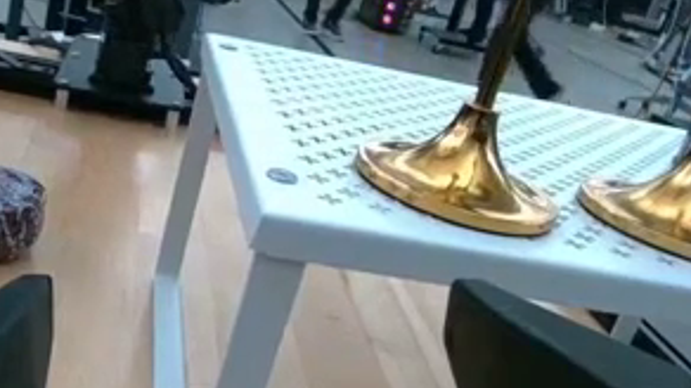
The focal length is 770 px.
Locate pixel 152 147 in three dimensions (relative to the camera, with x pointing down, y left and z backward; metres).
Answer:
(-0.040, 0.168, -0.652)

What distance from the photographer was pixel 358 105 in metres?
0.35

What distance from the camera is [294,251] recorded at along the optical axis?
0.691 feet

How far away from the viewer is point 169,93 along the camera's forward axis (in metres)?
0.73

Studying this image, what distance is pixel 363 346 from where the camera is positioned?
458 millimetres

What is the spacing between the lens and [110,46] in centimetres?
70.9

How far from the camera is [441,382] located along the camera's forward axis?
449 millimetres

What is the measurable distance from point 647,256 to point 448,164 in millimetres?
68

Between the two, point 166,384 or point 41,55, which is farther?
point 41,55

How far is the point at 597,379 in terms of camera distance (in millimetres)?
81

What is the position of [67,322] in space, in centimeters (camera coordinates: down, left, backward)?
(6.8, 14.6, -38.6)

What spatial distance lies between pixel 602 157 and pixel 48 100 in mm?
503

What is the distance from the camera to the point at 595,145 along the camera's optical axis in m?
0.39

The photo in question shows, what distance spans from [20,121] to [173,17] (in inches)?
7.02

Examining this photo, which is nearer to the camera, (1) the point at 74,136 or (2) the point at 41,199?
(2) the point at 41,199

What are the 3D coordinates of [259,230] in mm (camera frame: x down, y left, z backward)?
(10, 24, -207)

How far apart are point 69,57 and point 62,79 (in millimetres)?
58

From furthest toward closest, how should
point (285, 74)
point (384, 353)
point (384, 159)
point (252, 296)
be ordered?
point (384, 353), point (285, 74), point (384, 159), point (252, 296)

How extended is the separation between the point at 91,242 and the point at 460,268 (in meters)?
0.31

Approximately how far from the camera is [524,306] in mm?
99

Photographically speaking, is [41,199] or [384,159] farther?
[41,199]

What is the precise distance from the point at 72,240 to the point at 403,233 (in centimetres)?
30.9

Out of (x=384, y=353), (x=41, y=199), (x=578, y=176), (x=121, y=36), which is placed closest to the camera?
(x=578, y=176)
